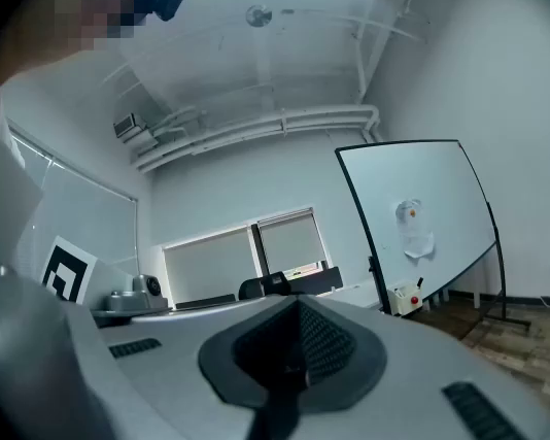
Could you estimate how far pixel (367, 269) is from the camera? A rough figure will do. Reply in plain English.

1.6 m or so.

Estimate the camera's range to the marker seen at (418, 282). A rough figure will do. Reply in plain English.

Estimated at 0.5 m.

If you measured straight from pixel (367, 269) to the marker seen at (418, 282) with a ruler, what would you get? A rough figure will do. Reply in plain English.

I'd say 1.3 m.

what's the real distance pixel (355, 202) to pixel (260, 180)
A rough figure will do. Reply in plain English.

Approximately 1.5 m.

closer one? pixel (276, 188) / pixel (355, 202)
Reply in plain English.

It looks like pixel (355, 202) is nearer.

